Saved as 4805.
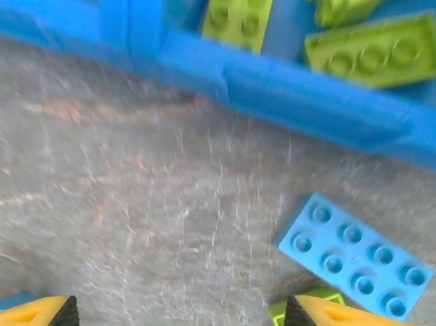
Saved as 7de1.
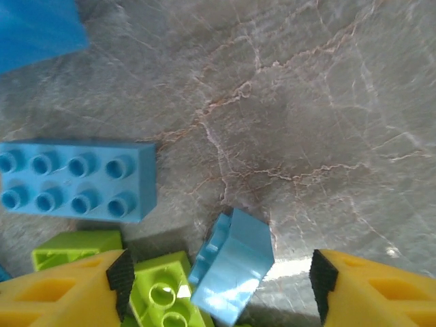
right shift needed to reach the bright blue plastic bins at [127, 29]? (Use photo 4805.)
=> no
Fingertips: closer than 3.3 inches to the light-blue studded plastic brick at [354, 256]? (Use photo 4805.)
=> no
